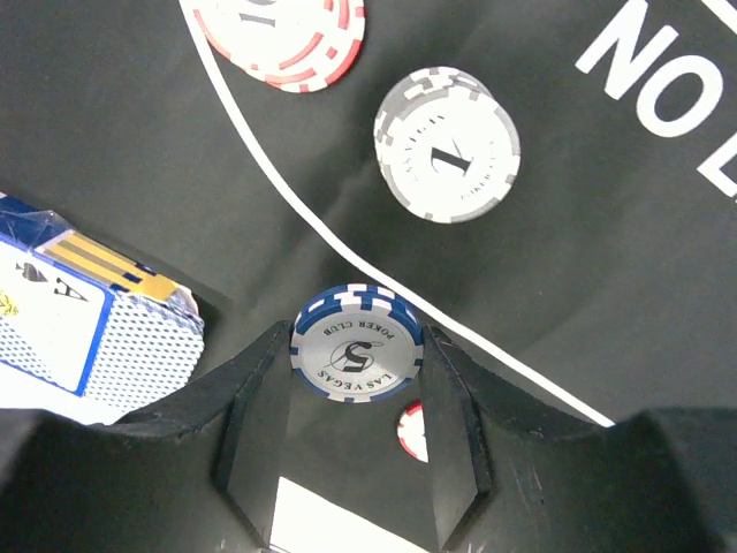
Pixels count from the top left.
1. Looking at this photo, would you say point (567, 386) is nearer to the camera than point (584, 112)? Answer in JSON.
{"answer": false}
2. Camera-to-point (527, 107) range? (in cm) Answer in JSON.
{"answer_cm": 13.9}
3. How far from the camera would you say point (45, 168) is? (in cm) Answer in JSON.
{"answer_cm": 16.4}
